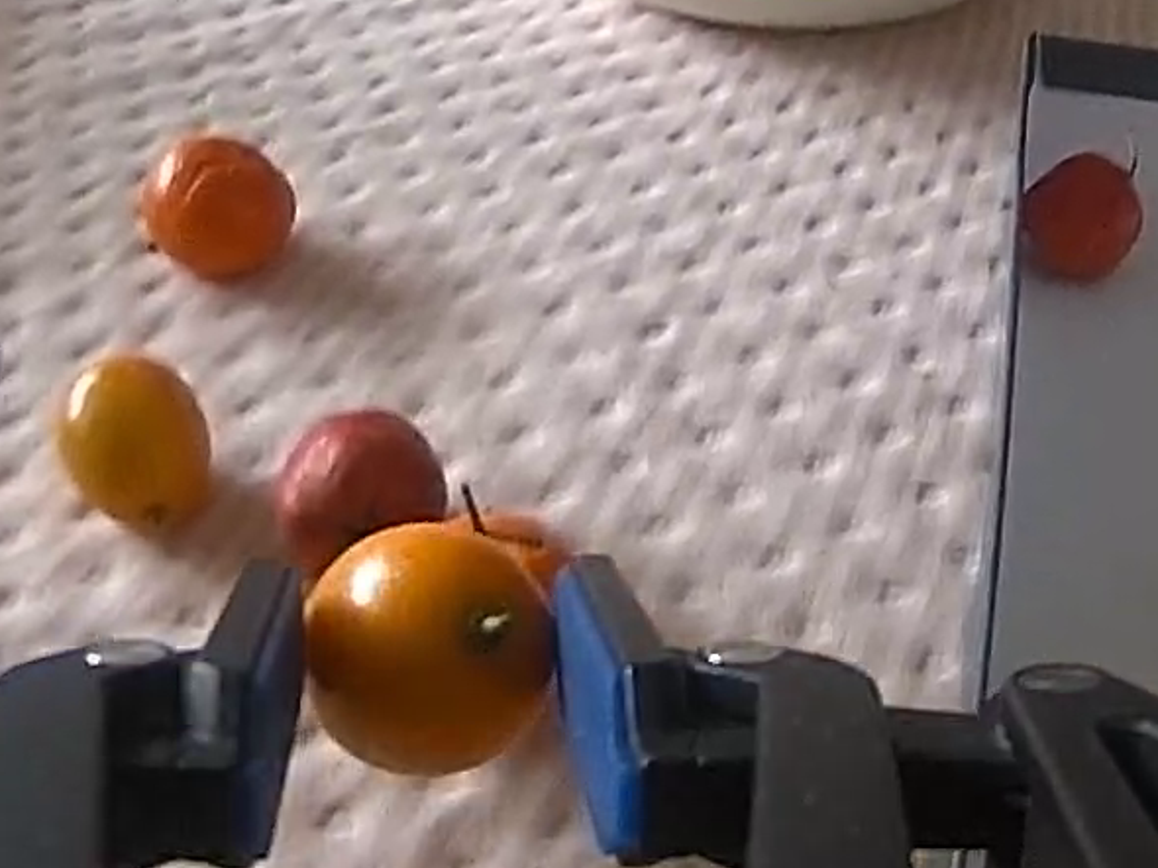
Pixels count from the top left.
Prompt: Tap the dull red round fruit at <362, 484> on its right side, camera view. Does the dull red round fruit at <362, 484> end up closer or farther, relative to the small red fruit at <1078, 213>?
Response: farther

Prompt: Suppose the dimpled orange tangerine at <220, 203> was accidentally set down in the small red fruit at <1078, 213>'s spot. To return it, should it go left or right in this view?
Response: left

